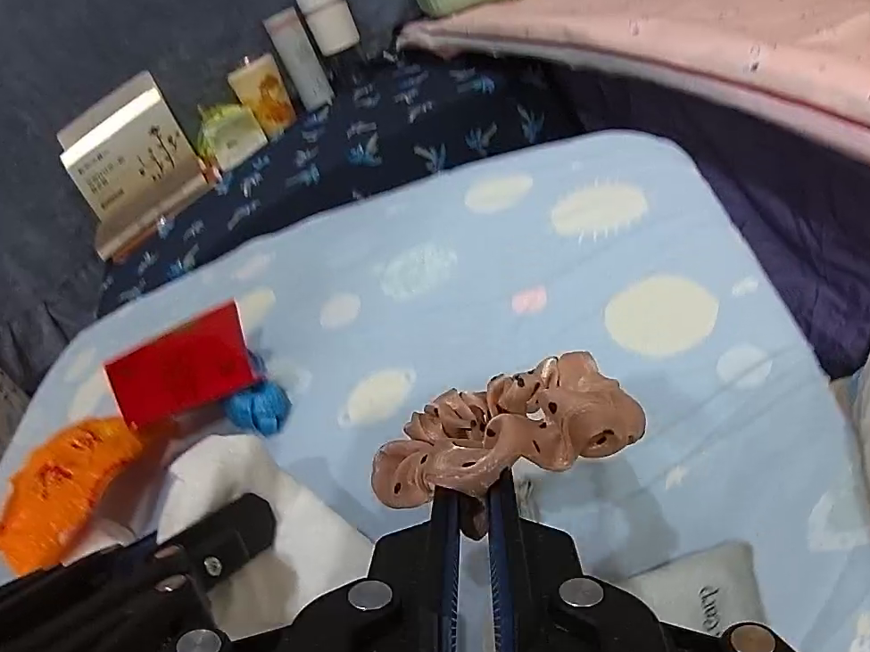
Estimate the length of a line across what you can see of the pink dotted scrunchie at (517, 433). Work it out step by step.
True size ≈ 7.2 cm
Opposite edges: (371, 474), (627, 391)
Size in pixels = √((627 − 371)² + (474 − 391)²) = 269 px
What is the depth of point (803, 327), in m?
0.621
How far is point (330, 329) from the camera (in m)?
0.335
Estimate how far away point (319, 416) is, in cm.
28.4
